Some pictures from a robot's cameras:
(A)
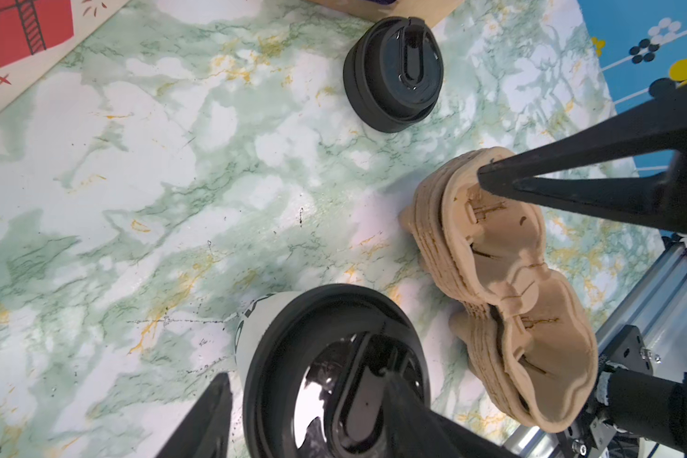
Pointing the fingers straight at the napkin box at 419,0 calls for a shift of 11 cm right and 12 cm up.
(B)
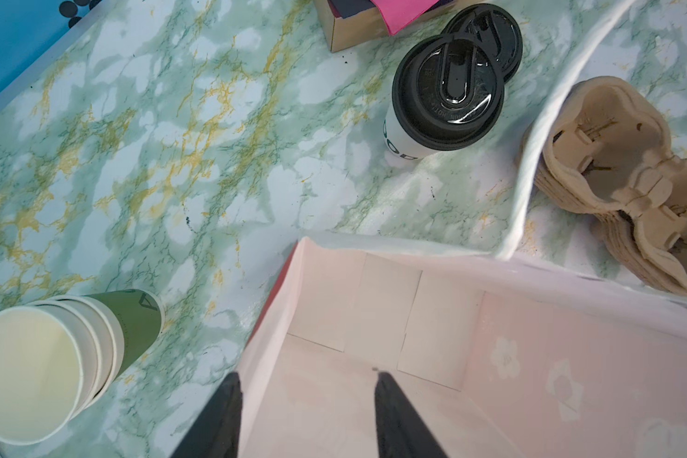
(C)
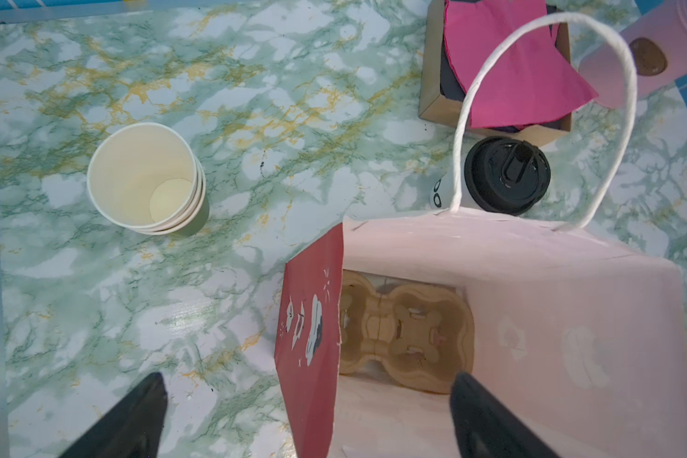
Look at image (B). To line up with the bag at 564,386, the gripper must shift right.
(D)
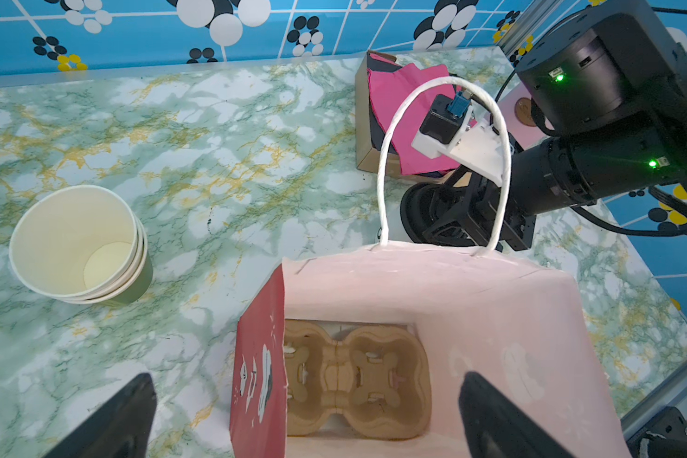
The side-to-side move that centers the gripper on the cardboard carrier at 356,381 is 6 cm right.
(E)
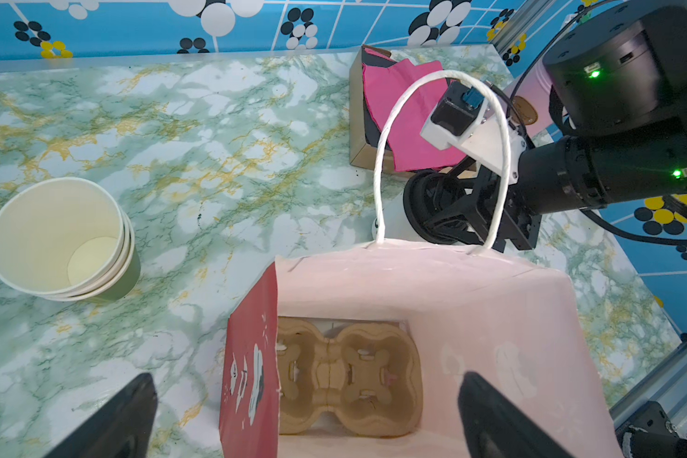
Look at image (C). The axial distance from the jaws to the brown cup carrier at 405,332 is 21 cm.
